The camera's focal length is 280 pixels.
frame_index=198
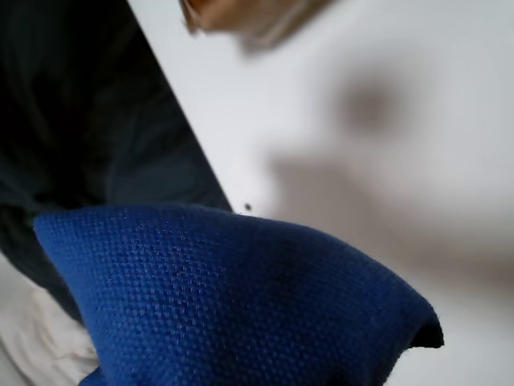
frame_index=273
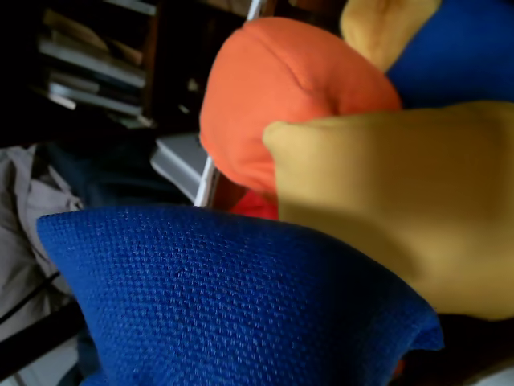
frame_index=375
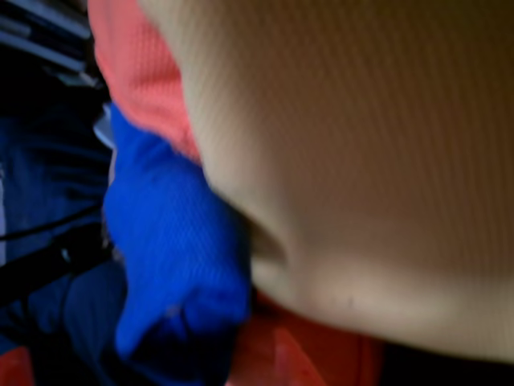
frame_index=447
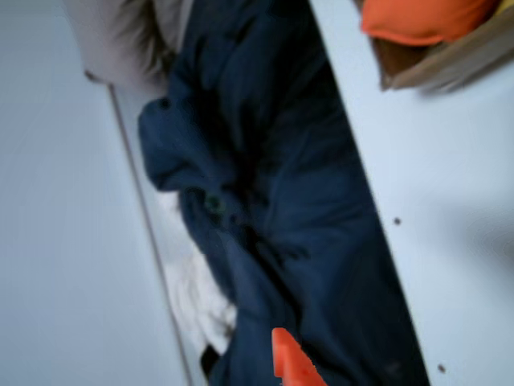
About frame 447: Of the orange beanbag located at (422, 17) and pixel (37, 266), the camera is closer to the orange beanbag located at (422, 17).
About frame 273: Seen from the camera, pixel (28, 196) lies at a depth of 733 millimetres.
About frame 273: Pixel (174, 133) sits 786 millimetres from the camera.
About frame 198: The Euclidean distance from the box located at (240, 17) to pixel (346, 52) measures 59 millimetres.
